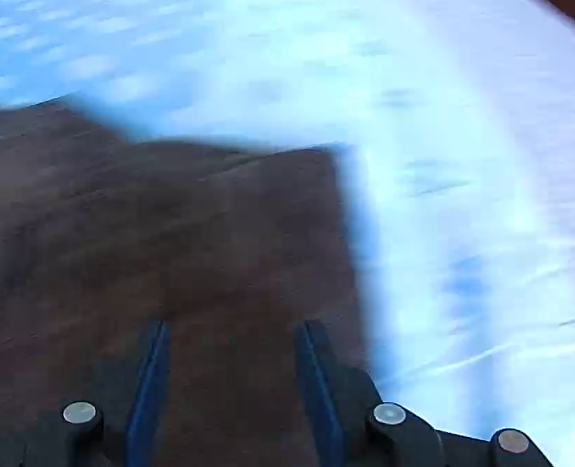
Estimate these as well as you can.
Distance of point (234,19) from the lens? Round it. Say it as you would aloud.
thirteen inches
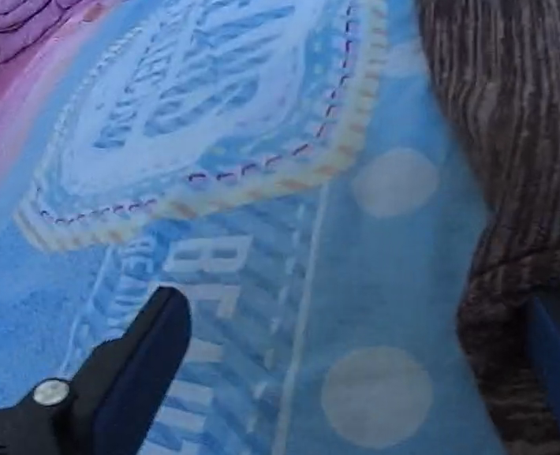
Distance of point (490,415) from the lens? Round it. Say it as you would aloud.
four inches
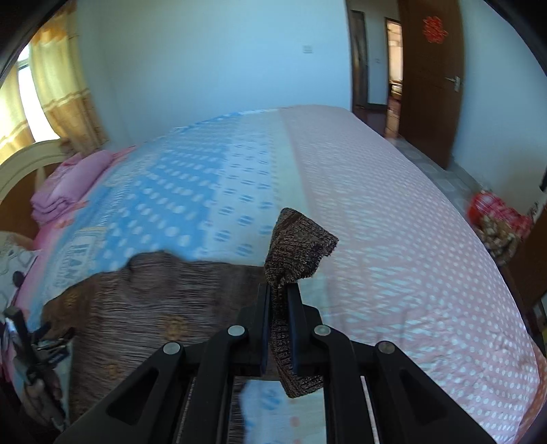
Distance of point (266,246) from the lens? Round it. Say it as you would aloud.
sixteen inches
